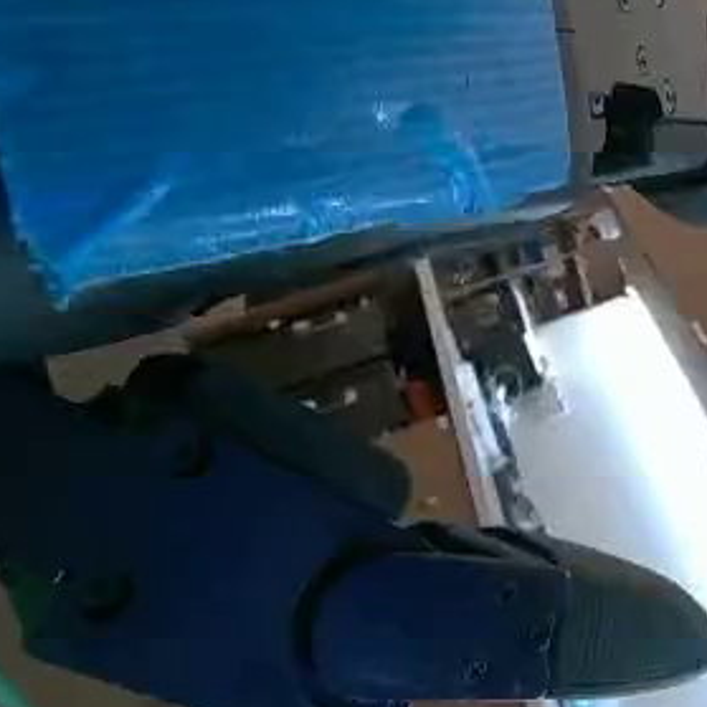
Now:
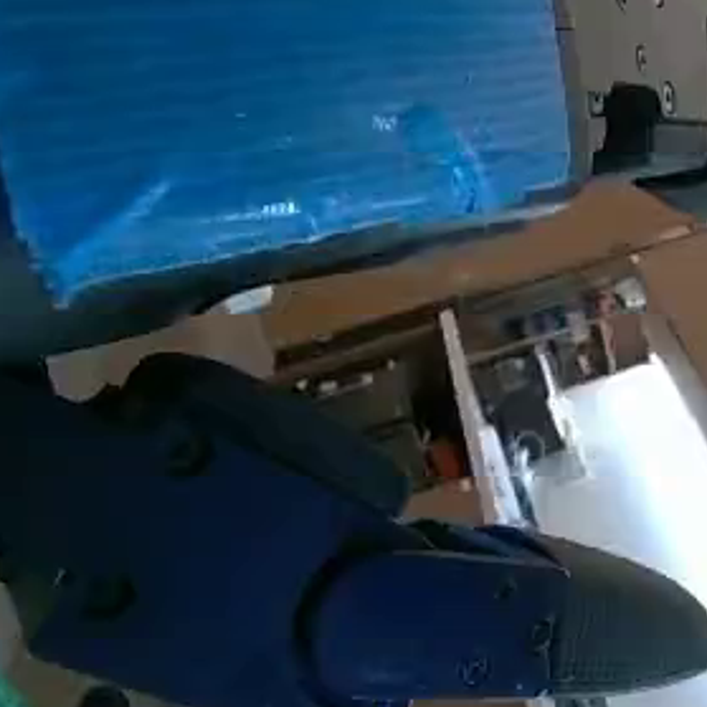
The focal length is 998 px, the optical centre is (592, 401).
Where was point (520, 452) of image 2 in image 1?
[498, 388]
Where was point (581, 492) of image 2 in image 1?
[560, 428]
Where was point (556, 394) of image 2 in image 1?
[532, 330]
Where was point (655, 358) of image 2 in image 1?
[631, 291]
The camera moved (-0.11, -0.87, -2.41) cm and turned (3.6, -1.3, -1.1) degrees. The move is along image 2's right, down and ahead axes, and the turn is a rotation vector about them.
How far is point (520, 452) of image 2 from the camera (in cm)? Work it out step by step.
Same point in image 1: (498, 388)
Lens distortion: small
With the camera's turn undone = (498, 388) rotated by (-3.6, 1.3, 1.1) degrees = (520, 449)
Disparity in y = 449 - 452 = -3 px, too small to triangulate
Estimated depth: about 321.5 cm
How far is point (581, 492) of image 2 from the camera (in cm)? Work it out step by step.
Same point in image 1: (560, 428)
Lens distortion: small
With the camera's turn undone = (560, 428) rotated by (-3.6, 1.3, 1.1) degrees = (581, 491)
Disparity in y = 491 - 492 = -1 px, too small to triangulate
Estimated depth: about 306.8 cm
